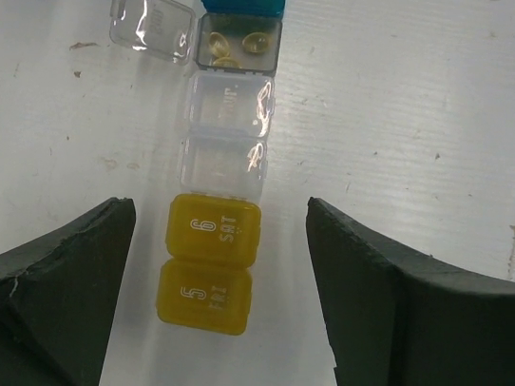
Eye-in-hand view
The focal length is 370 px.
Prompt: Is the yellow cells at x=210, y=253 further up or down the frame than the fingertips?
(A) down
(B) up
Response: (A)

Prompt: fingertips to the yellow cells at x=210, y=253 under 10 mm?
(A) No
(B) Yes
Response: (A)

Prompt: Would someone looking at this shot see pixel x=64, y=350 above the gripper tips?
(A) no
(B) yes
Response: (A)

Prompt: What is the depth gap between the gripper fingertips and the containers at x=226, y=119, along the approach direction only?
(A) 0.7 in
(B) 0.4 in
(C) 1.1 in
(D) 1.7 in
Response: (D)

